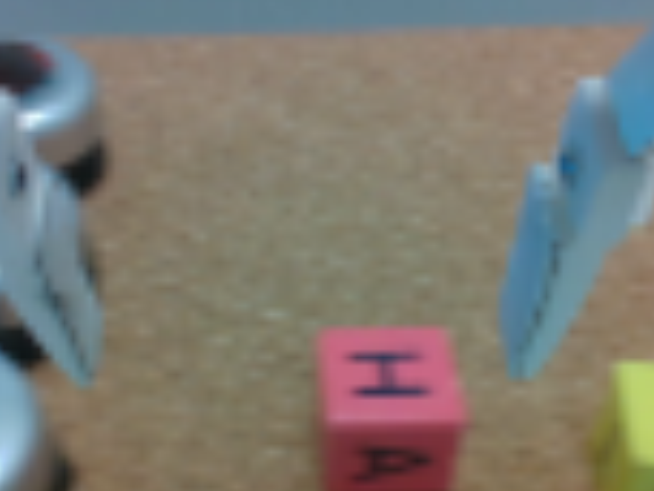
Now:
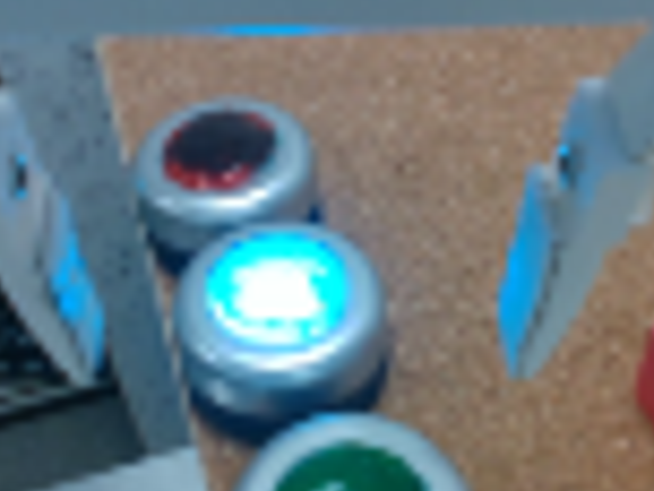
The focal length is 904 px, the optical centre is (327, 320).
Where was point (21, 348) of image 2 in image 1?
hidden
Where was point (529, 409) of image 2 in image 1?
[202, 399]
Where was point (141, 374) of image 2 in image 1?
hidden
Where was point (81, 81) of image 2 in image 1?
hidden
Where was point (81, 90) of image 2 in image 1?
hidden
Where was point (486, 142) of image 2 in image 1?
[305, 153]
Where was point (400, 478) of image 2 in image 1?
out of view
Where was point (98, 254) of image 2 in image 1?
hidden
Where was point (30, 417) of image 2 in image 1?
hidden
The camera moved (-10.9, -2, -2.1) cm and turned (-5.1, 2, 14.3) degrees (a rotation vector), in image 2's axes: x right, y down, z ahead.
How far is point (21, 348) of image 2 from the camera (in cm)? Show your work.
Match in image 1: hidden, so can't triangulate
Estimated depth ≈ 192.0 cm
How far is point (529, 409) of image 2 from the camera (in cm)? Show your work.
Match in image 1: (202, 399)
Lens distortion: small
Corrected for the turn = (202, 399) rotated by (5.1, -2, -14.3) degrees = (184, 352)
Disparity in x = 184 − 529 = -345 px
Pixels from centre = 184 − 327 = -143 px
Depth = (focal length × move right − pixels from centre × move ahead) ÷ disparity = (904 × (-10.9) − (-143) × (-2.1)) ÷ (-345) = (-9853.6 − 300.3) ÷ (-345) = -10153.9 ÷ (-345) = 29.4 cm
